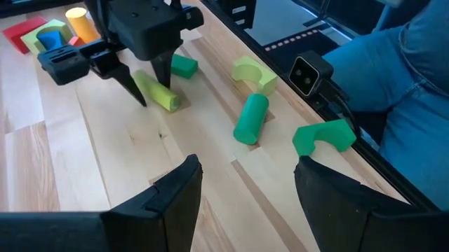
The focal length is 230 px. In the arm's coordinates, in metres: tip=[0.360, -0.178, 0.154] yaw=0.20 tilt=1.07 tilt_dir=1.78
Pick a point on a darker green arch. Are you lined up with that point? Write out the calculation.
Darker green arch: at (324, 137)
Where the gripper would land if lowered vertically: (239, 244)
Error right in the image ~ 0.106 m
Error up in the image ~ 0.113 m
Image right, in the arm's axes = (cos(yaw), sin(yaw)) = (cos(0.20), sin(0.20)) = (0.980, 0.199)
Image up, in the arm's axes = (-sin(yaw), cos(yaw)) = (-0.199, 0.980)
Move = error right * image right + error up * image up = 0.106 * (0.980, 0.199) + 0.113 * (-0.199, 0.980) = (0.081, 0.132) m
Target = tip + move = (0.360, -0.178) + (0.081, 0.132) = (0.441, -0.046) m
Distance to move = sqrt(0.081**2 + 0.132**2) = 0.155 m
Lined up (within 0.02 m)? 0.155 >= 0.02, so no
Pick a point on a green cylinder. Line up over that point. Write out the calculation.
Green cylinder: at (251, 117)
Where the gripper would land if lowered vertically: (239, 244)
Error right in the image ~ 0.017 m
Error up in the image ~ 0.129 m
Image right, in the arm's axes = (cos(yaw), sin(yaw)) = (cos(0.20), sin(0.20)) = (0.980, 0.199)
Image up, in the arm's axes = (-sin(yaw), cos(yaw)) = (-0.199, 0.980)
Move = error right * image right + error up * image up = 0.017 * (0.980, 0.199) + 0.129 * (-0.199, 0.980) = (-0.009, 0.130) m
Target = tip + move = (0.360, -0.178) + (-0.009, 0.130) = (0.351, -0.048) m
Distance to move = sqrt((-0.009)**2 + 0.130**2) = 0.130 m
Lined up before the move (within 0.02 m)? 0.130 >= 0.02, so no
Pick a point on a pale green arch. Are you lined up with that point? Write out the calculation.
Pale green arch: at (254, 74)
Where the gripper would land if lowered vertically: (239, 244)
Error right in the image ~ 0.027 m
Error up in the image ~ 0.216 m
Image right, in the arm's axes = (cos(yaw), sin(yaw)) = (cos(0.20), sin(0.20)) = (0.980, 0.199)
Image up, in the arm's axes = (-sin(yaw), cos(yaw)) = (-0.199, 0.980)
Move = error right * image right + error up * image up = 0.027 * (0.980, 0.199) + 0.216 * (-0.199, 0.980) = (-0.017, 0.217) m
Target = tip + move = (0.360, -0.178) + (-0.017, 0.217) = (0.343, 0.039) m
Distance to move = sqrt((-0.017)**2 + 0.217**2) = 0.218 m
Lined up (within 0.02 m)? 0.218 >= 0.02, so no
